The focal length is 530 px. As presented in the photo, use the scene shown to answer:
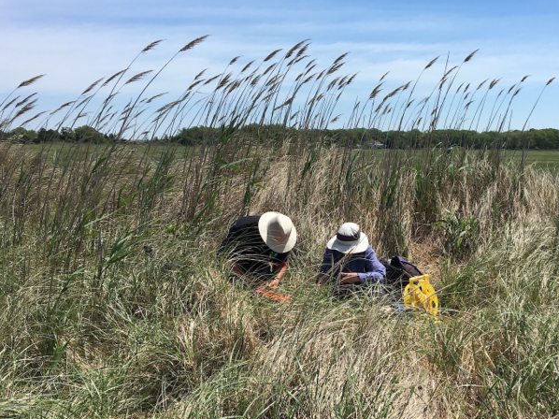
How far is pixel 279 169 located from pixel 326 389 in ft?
11.0

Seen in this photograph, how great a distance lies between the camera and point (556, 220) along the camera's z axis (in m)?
5.34

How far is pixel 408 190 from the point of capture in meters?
5.75

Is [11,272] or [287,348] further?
[11,272]

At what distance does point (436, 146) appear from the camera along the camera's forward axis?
6043 millimetres

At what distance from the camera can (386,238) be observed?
5253 mm

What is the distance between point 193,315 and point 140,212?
4.71 ft

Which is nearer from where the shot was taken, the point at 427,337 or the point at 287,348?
the point at 287,348

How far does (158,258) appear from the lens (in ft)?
11.1

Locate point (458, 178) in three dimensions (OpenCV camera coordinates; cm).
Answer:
(200, -35, 596)

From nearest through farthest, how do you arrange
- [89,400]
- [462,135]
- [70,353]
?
[89,400], [70,353], [462,135]

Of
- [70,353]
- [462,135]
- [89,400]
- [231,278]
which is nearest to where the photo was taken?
[89,400]

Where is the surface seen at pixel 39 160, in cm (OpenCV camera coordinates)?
(-172, -35, 374)

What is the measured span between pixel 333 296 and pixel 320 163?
2720mm

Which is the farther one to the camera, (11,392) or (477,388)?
(477,388)

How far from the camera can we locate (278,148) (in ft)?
19.7

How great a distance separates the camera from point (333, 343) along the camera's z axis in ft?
9.01

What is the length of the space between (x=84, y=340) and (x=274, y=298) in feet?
3.80

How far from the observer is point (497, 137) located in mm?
6178

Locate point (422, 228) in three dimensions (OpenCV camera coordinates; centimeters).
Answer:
(153, 20, 572)

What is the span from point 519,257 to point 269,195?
2238 millimetres

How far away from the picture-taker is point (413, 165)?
19.4 ft

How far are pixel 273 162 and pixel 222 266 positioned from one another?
7.97 feet
